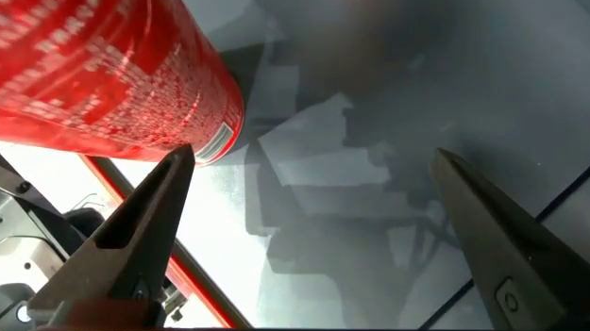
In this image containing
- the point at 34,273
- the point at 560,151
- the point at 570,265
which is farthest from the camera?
the point at 34,273

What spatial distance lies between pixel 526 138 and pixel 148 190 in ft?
0.680

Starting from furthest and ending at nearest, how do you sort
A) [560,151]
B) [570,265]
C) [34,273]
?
1. [34,273]
2. [560,151]
3. [570,265]

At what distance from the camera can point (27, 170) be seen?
1.186ft

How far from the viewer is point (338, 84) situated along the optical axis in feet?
0.657

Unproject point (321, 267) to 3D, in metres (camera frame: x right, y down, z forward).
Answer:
(0.016, 0.062, 0.187)

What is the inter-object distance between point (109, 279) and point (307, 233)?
0.132 m

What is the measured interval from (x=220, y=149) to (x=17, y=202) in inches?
11.21

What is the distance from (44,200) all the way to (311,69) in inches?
13.71

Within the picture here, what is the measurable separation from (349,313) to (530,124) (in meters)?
0.159

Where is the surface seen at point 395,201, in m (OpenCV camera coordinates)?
(0.062, 0.022, 0.192)

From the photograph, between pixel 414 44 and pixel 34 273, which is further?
pixel 34 273

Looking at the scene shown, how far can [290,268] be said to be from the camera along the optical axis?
7.35 inches

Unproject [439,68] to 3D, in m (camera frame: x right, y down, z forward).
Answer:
(0.091, -0.062, 0.195)

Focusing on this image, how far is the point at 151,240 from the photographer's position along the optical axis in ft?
0.279

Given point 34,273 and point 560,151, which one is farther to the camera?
point 34,273

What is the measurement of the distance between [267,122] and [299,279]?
0.326 feet

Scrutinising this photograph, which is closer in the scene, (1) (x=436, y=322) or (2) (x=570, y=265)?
(2) (x=570, y=265)

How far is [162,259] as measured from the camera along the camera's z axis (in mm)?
94

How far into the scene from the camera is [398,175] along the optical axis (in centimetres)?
19.3

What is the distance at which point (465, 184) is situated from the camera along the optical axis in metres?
0.101

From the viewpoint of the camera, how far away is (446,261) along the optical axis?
18.7 cm

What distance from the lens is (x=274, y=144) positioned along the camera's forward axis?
195 mm
